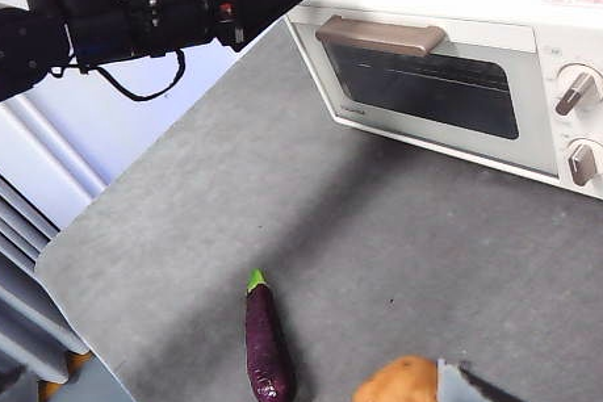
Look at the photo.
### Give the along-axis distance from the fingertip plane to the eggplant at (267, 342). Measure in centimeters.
Roughly 40cm.

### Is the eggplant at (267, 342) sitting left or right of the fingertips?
Right.

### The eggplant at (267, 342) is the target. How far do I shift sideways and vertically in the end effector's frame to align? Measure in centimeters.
Right: 2cm / down: 21cm.

